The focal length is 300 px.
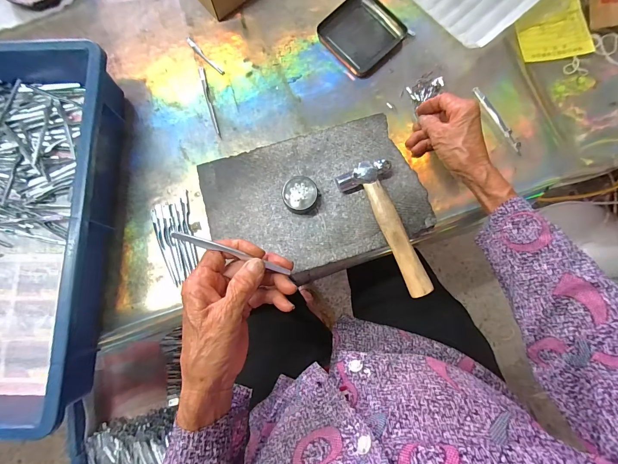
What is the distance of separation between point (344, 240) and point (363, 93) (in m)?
0.231

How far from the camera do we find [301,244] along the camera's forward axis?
1.107ft

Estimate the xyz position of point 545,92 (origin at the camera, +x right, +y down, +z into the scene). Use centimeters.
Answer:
(34.2, -20.1, 44.0)

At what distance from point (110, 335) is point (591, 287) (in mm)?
526

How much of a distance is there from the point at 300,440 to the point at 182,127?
40.3 cm

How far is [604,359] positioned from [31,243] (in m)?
0.625

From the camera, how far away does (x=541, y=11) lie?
18.05 inches

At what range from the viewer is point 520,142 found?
0.405m

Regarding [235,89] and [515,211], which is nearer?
[515,211]

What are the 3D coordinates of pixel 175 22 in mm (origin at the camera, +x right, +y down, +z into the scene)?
(-201, -314, 457)

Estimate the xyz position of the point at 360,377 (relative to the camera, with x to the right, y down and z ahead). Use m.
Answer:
(0.049, 0.139, 0.292)

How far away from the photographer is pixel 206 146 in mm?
423

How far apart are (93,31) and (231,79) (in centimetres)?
23.6

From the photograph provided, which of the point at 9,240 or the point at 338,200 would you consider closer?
the point at 338,200

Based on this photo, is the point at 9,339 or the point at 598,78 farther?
the point at 598,78

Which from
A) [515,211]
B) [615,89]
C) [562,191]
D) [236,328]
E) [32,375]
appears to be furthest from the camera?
[562,191]

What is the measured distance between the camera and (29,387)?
14.75 inches

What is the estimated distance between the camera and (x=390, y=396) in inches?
10.57

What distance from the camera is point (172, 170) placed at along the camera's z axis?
0.418 metres

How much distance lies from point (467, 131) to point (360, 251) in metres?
0.179

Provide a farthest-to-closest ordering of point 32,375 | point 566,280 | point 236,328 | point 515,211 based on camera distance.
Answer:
point 32,375
point 515,211
point 566,280
point 236,328

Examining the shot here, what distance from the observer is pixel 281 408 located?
32.2 centimetres

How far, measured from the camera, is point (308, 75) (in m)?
0.439
